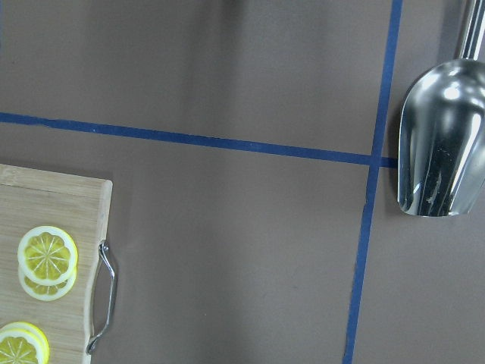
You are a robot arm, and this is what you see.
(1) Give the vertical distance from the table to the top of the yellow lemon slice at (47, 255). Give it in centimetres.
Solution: 2.5 cm
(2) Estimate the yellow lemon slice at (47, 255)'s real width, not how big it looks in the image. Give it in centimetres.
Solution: 5.9 cm
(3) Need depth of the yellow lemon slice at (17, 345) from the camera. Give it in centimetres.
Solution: 34.7 cm
